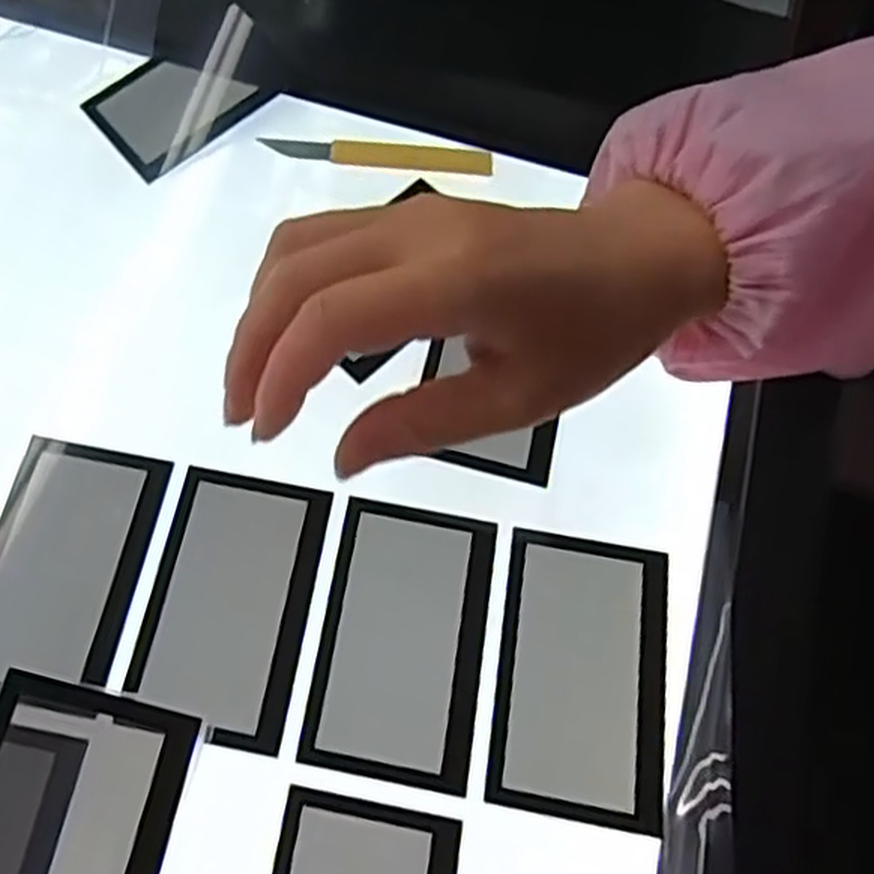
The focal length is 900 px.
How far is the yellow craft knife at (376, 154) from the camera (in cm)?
38.2
